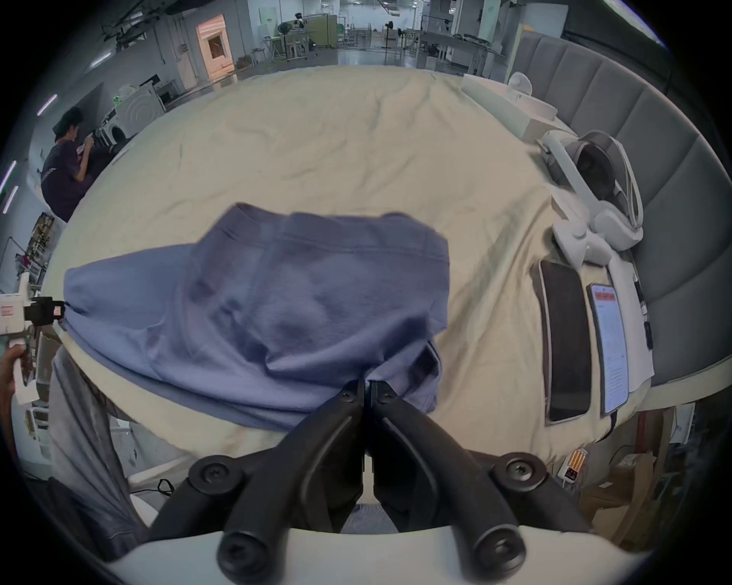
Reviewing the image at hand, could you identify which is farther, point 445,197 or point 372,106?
point 372,106

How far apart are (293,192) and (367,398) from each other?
0.210 metres

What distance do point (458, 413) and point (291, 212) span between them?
0.225 meters

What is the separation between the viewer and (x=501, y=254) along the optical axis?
178mm

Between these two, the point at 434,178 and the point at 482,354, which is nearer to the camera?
the point at 482,354

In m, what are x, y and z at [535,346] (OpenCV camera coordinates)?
(0.143, 0.046, 0.144)

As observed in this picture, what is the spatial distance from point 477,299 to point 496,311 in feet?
0.064

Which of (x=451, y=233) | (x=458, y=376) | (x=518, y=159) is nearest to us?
(x=458, y=376)

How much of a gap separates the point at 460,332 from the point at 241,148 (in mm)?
382

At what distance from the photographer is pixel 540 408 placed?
0.407 ft

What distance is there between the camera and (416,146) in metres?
0.250

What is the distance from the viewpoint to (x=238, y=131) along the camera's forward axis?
0.281 meters

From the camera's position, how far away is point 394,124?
27.5 cm

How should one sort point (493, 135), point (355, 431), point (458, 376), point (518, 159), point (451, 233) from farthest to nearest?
point (493, 135), point (518, 159), point (451, 233), point (458, 376), point (355, 431)

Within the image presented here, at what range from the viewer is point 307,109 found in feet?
1.004

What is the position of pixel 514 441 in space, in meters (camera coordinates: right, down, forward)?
(0.115, 0.116, 0.116)

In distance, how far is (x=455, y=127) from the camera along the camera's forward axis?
286mm

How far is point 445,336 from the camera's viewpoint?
150mm

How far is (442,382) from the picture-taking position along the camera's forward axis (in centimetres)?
13.6

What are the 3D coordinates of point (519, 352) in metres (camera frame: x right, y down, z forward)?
(0.123, 0.048, 0.143)

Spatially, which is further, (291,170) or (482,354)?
(291,170)

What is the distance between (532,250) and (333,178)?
0.750ft

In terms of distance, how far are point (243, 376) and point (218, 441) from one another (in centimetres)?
7.1
